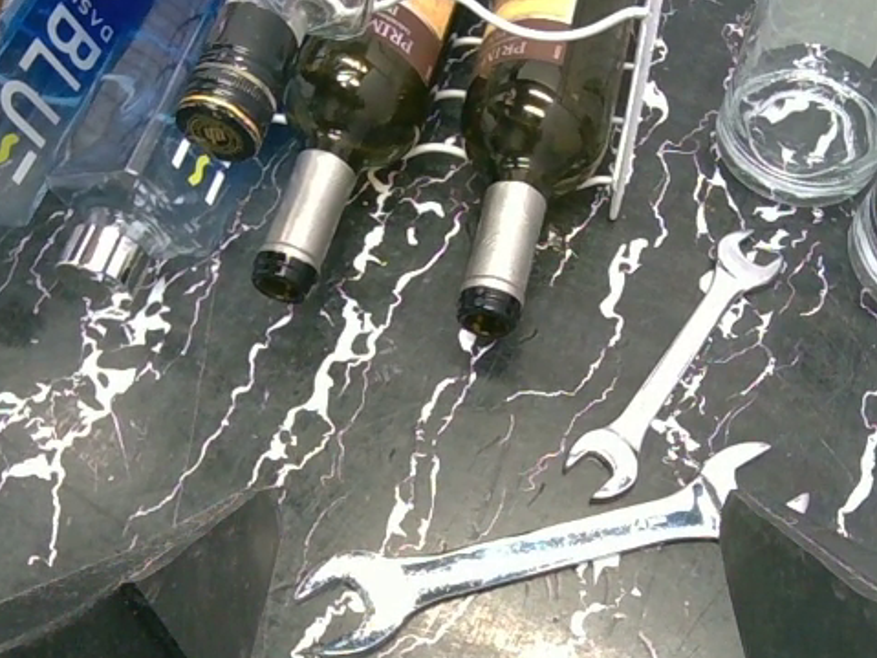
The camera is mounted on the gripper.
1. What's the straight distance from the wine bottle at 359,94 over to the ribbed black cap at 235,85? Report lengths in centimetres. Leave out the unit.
11.9
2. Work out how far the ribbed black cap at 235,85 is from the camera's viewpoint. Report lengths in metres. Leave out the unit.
0.263
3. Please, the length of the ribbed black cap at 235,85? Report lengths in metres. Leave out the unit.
0.055
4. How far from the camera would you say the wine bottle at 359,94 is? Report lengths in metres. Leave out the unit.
0.373
